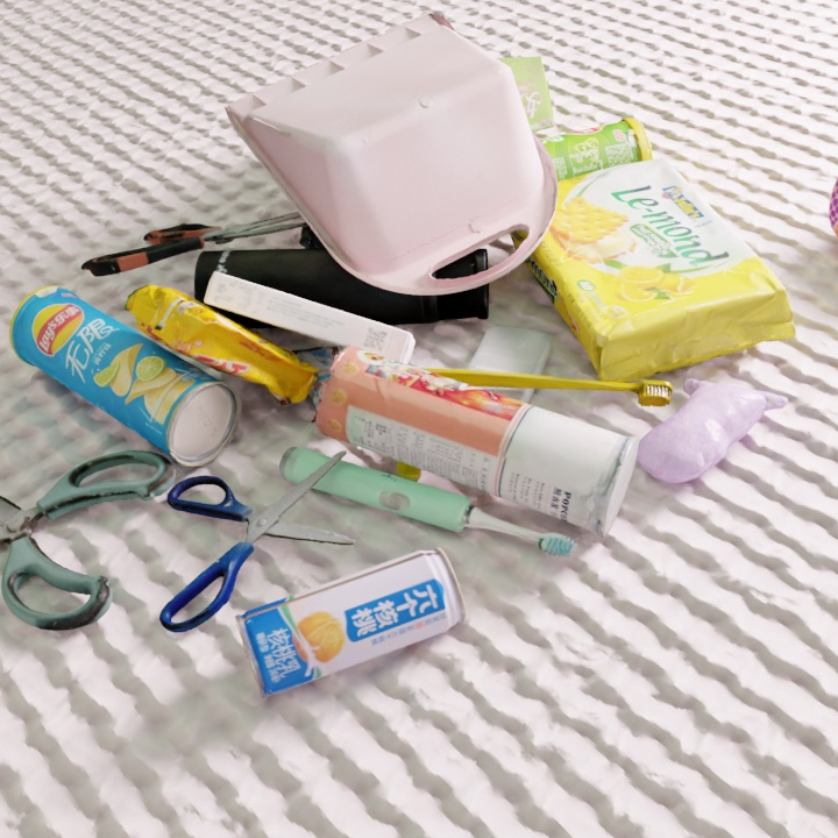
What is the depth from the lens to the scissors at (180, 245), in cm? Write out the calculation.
Opposite edges: (82, 268), (299, 213)
Real size parallel to the image plane ≈ 20.2 cm
Size in the image = √((299 − 82)² + (268 − 213)²) = 224 px
Focal length ≈ 1070 px
Depth = focal length × real size ÷ size in the image = 1070 × 20.2 ÷ 224 = 96.5 cm
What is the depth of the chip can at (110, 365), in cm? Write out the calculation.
Opposite edges: (16, 309), (230, 440)
Real size parallel to the image plane ≈ 19.8 cm
Size in the image = √((230 − 16)² + (440 − 309)²) = 251 px
Depth = focal length × real size ÷ size in the image = 1070 × 19.8 ÷ 251 = 84.4 cm
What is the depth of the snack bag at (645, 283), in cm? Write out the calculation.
Opposite edges: (553, 305), (752, 249)
Real size parallel to the image plane ≈ 17.0 cm
Size in the image = √((752 − 553)² + (305 − 249)²) = 207 px
Depth = focal length × real size ÷ size in the image = 1070 × 17.0 ÷ 207 = 87.9 cm
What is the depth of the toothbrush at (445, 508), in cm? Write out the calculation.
Opposite edges: (281, 459), (573, 549)
Real size parallel to the image plane ≈ 21.2 cm
Size in the image = √((573 − 281)² + (549 − 459)²) = 306 px
Depth = focal length × real size ÷ size in the image = 1070 × 21.2 ÷ 306 = 74.1 cm
